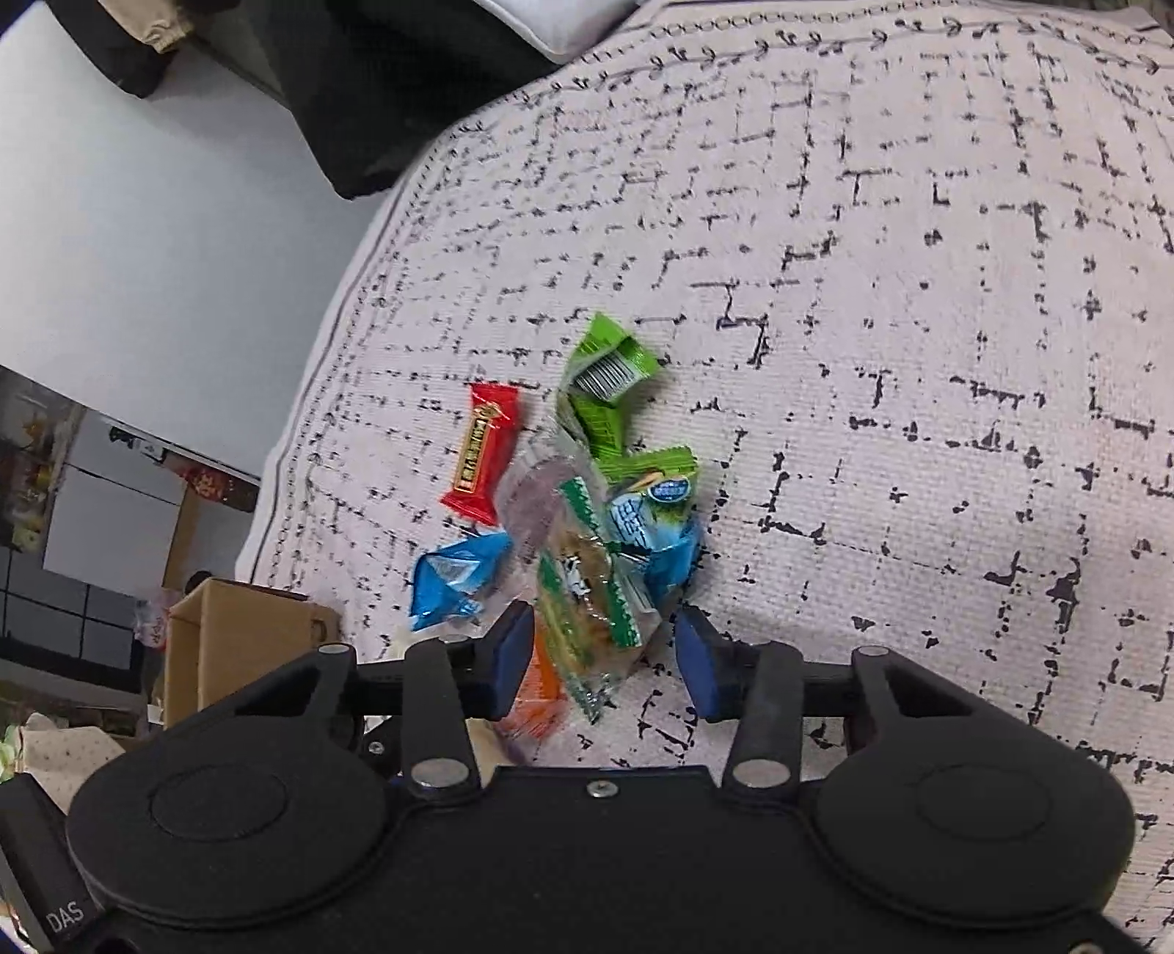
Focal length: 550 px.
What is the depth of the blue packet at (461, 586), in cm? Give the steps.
Actual span: about 3.5 cm
Edge pixels: (451, 544), (469, 617)
Apparent span = sqrt((469 - 451)^2 + (617 - 544)^2) = 75 px
Depth = focal length * actual span / apparent span = 550 * 3.5 / 75 = 25.7 cm
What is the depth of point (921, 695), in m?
0.074
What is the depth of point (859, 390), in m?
0.169
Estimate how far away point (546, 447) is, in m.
0.253
